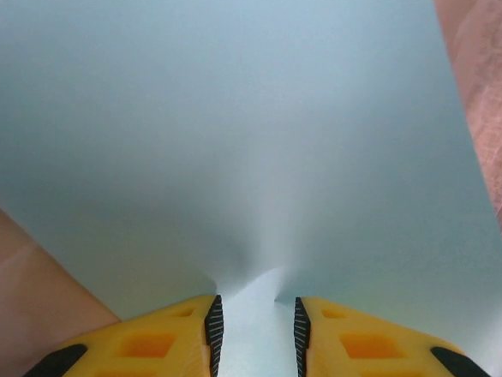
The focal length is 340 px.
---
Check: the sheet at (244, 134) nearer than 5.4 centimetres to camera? Nope
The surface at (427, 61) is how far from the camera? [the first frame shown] Around 13.1 centimetres.
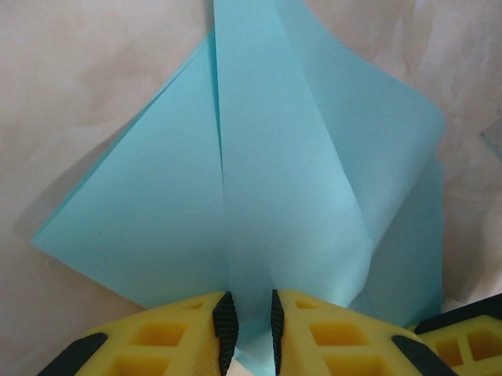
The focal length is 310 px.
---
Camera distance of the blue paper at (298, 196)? Around 9.4 centimetres.
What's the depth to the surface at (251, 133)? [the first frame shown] Roughly 8.1 centimetres.
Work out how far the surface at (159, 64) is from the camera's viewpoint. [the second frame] It's 7.5 centimetres away.
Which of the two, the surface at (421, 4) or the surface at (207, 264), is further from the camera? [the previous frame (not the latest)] The surface at (421, 4).
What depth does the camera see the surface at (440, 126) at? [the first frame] 15.7 centimetres or so.
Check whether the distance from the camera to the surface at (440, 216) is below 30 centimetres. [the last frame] Yep
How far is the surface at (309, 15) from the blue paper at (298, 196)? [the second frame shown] Looks like 5.4 centimetres.
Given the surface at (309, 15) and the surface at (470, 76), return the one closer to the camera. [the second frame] the surface at (309, 15)
